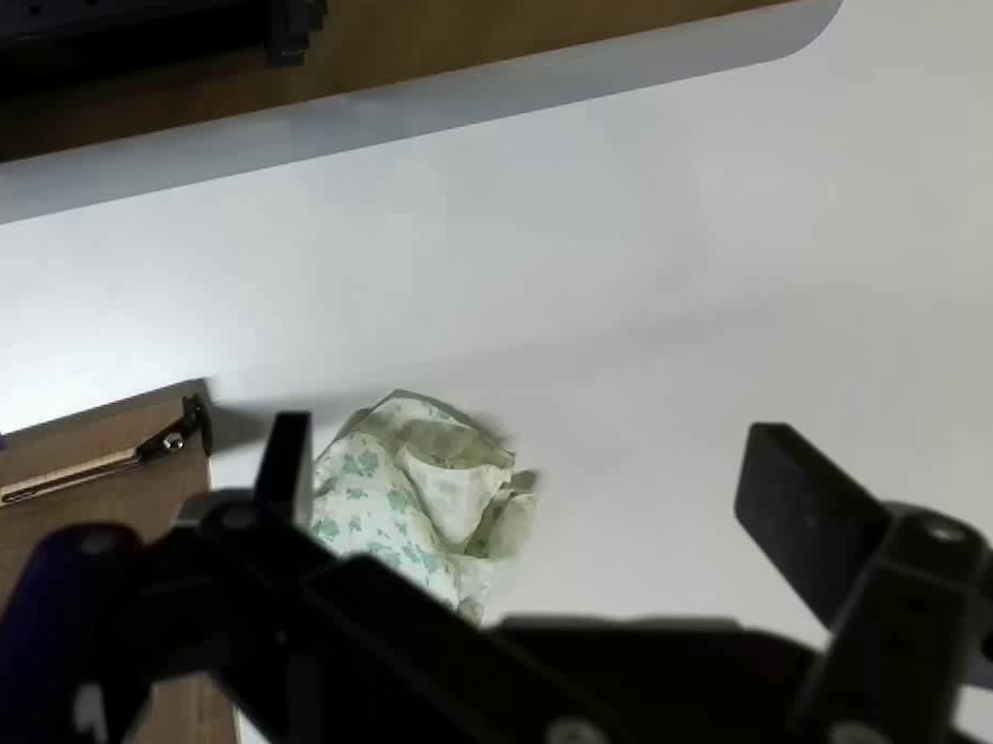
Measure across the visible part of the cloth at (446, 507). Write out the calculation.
True span: about 15.0 cm
Edge pixels: (327, 448), (521, 545)
Apparent span = sqrt((521 - 327)^2 + (545 - 448)^2) = 217 px
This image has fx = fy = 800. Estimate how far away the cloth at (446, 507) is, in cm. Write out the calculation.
Distance = focal length * true span / apparent span = 800 * 15.0 / 217 = 55.3 cm
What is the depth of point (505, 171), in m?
0.527
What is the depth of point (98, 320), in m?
0.507
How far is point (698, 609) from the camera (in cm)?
65.7
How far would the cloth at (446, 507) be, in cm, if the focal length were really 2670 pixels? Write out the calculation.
Distance = focal length * true span / apparent span = 2670 * 15.0 / 217 = 184.6 cm
